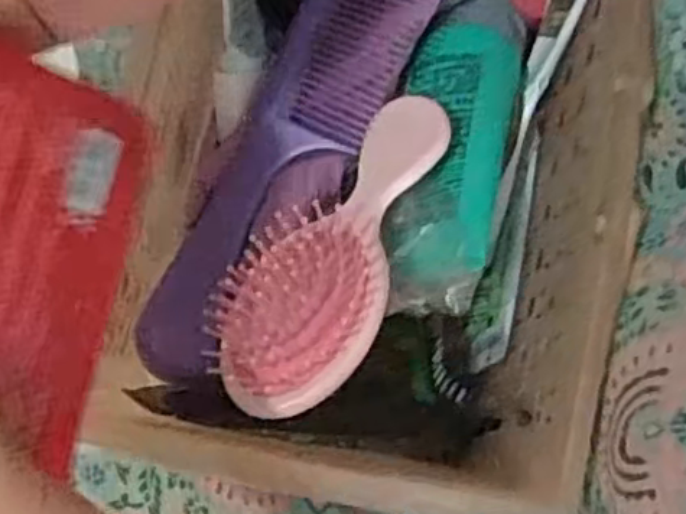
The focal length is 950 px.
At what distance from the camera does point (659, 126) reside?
0.328 m

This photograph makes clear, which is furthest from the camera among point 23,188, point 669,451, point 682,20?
point 682,20

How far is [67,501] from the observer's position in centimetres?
22.3

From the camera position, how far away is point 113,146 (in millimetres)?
274

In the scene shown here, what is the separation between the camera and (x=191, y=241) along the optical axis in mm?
374

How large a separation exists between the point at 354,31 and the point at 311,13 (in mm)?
19

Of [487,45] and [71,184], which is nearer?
[71,184]

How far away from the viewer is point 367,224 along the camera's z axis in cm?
34.7

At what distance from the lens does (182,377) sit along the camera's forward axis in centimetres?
36.6

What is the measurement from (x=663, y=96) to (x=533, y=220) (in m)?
0.085

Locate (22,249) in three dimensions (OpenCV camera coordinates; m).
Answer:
(-0.087, -0.002, 0.254)

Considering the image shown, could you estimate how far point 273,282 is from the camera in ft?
1.093

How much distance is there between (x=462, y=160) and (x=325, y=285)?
0.078m

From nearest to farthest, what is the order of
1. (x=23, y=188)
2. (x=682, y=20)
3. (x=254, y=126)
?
(x=23, y=188)
(x=682, y=20)
(x=254, y=126)

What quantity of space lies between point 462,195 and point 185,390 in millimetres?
130

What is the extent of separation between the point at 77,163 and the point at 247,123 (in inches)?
4.74

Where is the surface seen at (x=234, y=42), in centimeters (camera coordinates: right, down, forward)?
(-4.3, -8.4, 37.1)

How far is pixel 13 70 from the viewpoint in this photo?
0.255 meters

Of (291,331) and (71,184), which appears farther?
(291,331)

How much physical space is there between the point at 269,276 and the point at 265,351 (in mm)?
26

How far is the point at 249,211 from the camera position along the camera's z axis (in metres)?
0.372

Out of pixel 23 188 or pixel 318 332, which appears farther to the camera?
pixel 318 332

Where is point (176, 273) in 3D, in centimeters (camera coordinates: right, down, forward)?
(-6.6, 0.7, 37.3)
